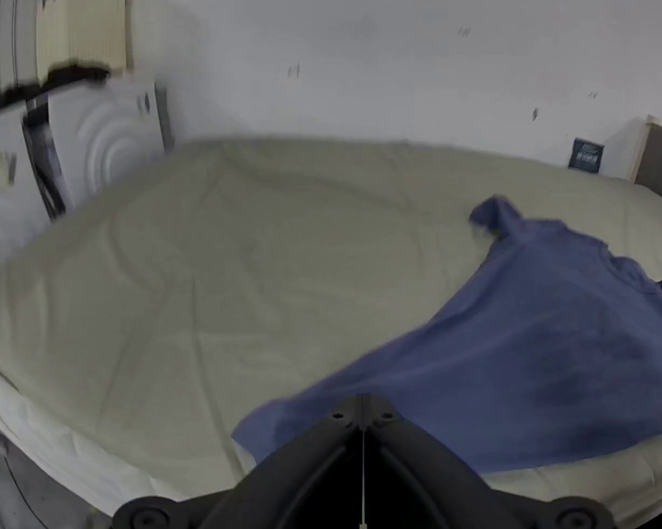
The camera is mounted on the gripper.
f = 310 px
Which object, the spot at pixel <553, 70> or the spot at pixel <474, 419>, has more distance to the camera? the spot at pixel <553, 70>
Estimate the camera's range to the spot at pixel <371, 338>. 322 millimetres
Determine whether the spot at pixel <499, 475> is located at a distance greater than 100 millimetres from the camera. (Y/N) Y
